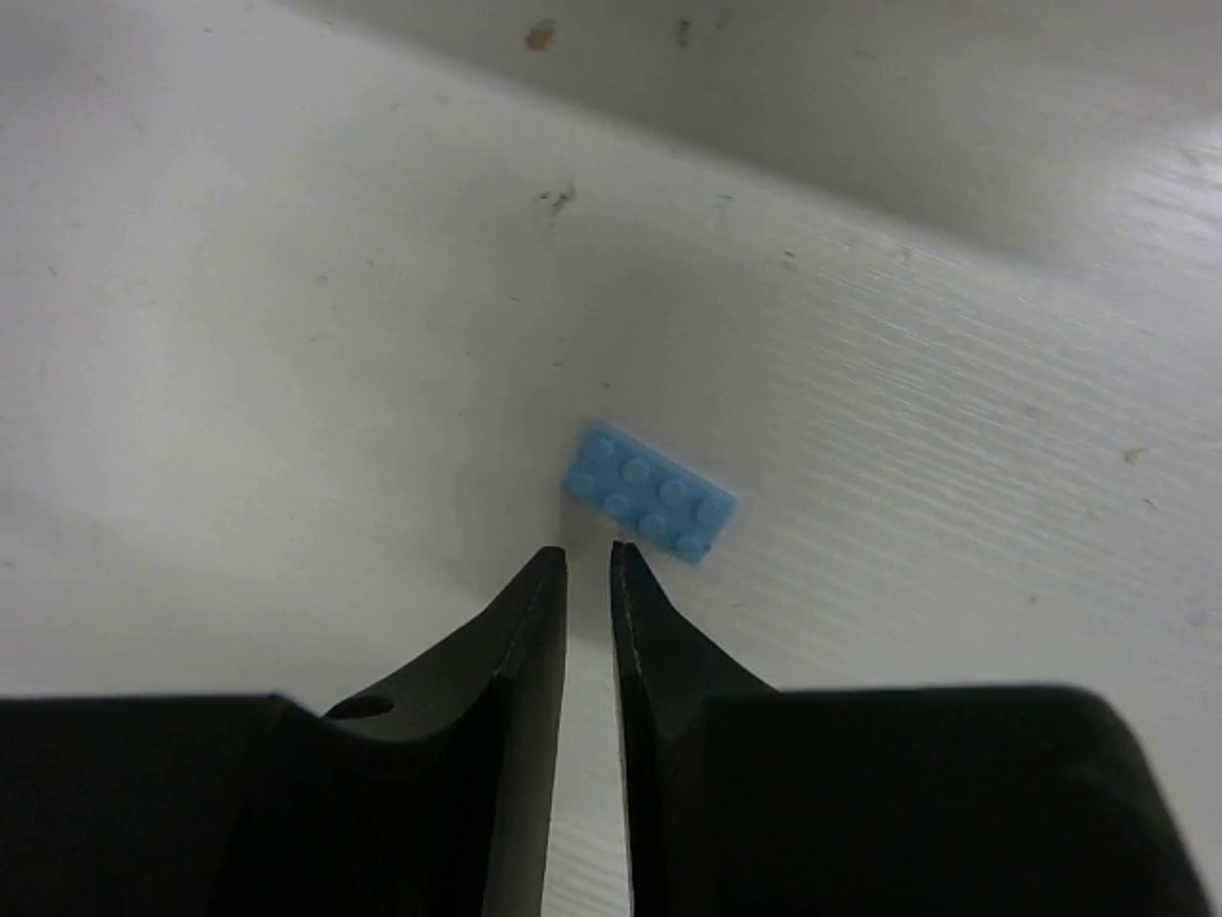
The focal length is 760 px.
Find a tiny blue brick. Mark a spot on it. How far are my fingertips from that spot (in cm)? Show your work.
Where the fingertips would meet: pixel (588, 561), depth: about 14.9 cm
Tiny blue brick: pixel (631, 482), depth: about 14.6 cm
Forward = object depth - fingertip depth = 14.6 - 14.9 = -0.3 cm
Right of the fingertips: about 0.8 cm
Down from the fingertips: about -1.6 cm
Straight-line distance = sqrt(forward^2 + right^2 + down^2) = sqrt((-0.3)^2 + 0.8^2 + (-1.6)^2) = 1.8 cm
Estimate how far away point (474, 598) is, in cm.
16.3
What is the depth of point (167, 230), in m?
0.15
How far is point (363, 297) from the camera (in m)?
0.15
